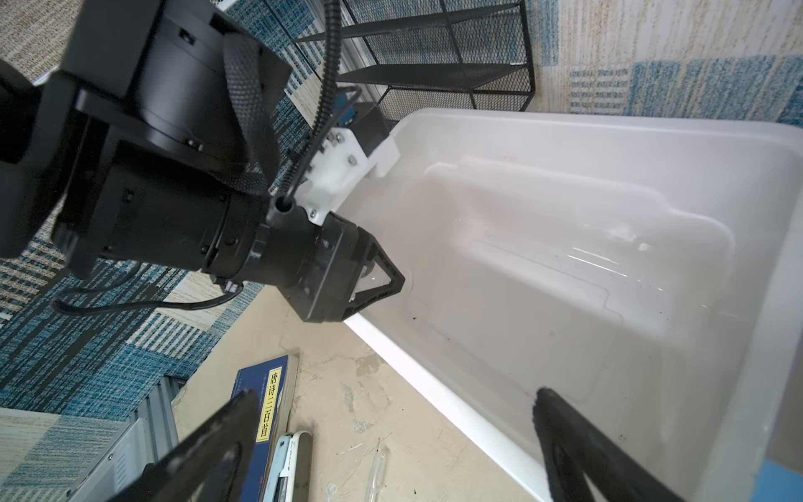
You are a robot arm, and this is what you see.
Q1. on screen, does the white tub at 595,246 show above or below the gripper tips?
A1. Above.

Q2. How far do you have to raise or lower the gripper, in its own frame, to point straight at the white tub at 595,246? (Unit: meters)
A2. 0.052m down.

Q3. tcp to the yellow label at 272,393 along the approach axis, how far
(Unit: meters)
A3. 0.228m.

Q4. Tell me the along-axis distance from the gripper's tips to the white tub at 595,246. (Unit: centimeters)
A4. 21.4cm.

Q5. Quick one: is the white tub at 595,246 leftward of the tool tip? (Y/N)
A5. N.

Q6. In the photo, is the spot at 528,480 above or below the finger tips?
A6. Below.

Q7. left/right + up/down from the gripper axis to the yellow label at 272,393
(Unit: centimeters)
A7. 18.4cm to the left, 28.6cm down.

